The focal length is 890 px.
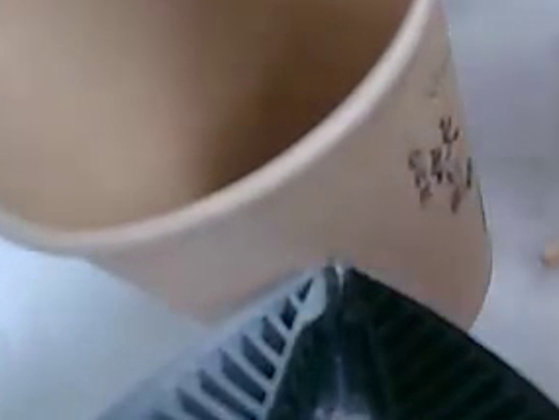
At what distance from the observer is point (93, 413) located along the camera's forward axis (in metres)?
0.184

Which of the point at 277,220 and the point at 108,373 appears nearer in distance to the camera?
the point at 277,220

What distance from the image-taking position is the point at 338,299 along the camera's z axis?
11.8cm

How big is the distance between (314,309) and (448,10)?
9.3cm

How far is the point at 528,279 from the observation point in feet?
0.554

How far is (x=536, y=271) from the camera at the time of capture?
6.65 inches

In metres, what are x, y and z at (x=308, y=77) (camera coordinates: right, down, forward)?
(0.006, -0.025, 0.170)

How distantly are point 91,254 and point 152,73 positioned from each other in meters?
0.058

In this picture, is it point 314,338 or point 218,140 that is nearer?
point 314,338

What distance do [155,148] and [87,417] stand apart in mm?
58

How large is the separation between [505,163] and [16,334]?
10.5cm

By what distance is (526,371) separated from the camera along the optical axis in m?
0.167

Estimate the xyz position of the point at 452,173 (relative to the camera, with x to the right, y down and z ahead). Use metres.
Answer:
(0.026, -0.005, 0.135)

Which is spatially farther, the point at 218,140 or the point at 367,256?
the point at 218,140

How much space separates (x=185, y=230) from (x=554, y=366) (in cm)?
9.0

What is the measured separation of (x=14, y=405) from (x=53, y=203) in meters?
0.073

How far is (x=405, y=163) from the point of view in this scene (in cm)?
11.8

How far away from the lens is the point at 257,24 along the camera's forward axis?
0.534 feet

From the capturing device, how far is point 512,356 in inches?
6.59

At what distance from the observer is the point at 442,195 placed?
0.437ft

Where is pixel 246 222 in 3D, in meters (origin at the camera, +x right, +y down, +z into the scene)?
(-0.004, 0.001, 0.107)
